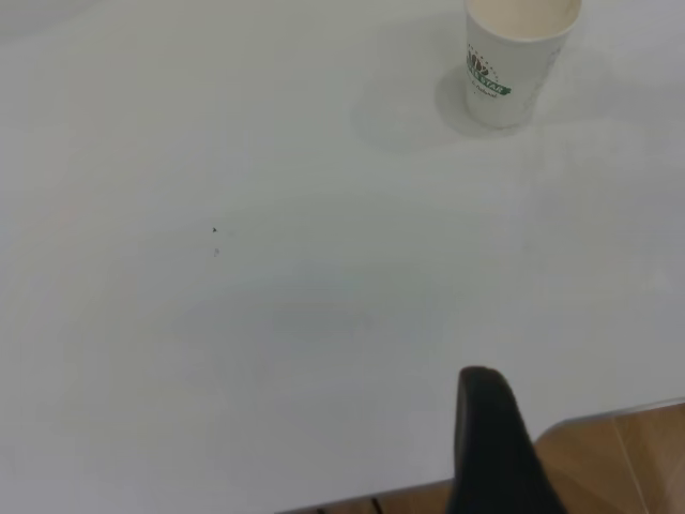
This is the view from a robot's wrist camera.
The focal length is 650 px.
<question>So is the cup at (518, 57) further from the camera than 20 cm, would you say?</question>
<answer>yes</answer>
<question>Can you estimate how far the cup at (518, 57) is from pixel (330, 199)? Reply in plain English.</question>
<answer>The vector from pixel (330, 199) to the cup at (518, 57) has a length of 18.8 cm.</answer>
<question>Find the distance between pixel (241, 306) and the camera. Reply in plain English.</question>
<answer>From the viewpoint of this photo, pixel (241, 306) is 52.2 cm away.</answer>
